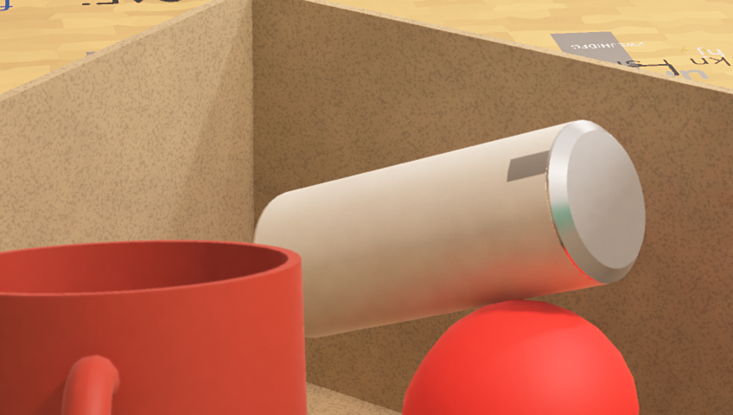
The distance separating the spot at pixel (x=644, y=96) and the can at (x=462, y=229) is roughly 10.2 centimeters.
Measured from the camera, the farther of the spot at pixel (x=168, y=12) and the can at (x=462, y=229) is the spot at pixel (x=168, y=12).
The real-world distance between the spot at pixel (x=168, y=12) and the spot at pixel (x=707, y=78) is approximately 34.3 centimeters.
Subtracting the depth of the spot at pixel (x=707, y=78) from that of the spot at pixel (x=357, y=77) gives -41.3 centimeters.
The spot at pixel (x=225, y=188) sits 80.5 centimeters from the camera.
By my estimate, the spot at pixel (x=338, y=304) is 69.0 centimeters from the camera.
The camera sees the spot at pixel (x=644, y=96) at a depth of 71.0 centimeters.
